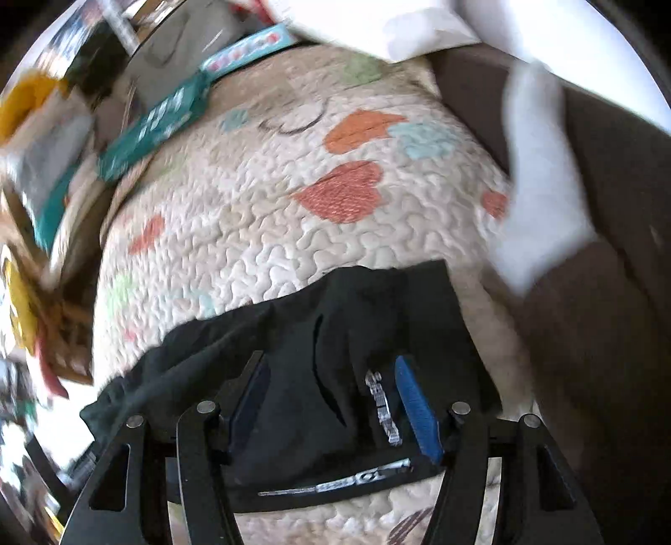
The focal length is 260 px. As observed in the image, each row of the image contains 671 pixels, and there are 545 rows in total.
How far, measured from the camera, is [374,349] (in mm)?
166

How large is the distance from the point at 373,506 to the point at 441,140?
376mm

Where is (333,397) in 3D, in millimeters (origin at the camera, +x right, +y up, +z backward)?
(1, -76, -169)

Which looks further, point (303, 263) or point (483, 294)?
point (303, 263)

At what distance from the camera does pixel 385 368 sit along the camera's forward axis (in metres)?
0.161

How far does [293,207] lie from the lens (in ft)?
0.882

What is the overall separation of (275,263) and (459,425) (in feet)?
0.738

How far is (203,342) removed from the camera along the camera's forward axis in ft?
0.726

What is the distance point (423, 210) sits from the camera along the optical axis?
226 mm

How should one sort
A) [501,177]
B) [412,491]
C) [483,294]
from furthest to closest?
[501,177] > [483,294] > [412,491]

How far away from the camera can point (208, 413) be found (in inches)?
2.71

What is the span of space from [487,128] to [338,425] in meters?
0.360

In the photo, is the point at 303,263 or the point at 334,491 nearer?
the point at 334,491

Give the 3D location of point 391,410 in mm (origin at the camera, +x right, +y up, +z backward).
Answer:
(39, -79, -151)

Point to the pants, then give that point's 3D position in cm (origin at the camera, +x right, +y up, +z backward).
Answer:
(318, 377), at (-1.0, -6.3, -17.4)

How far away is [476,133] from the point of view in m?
0.262

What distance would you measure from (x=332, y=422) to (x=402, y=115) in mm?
356

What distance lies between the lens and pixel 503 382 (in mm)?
155
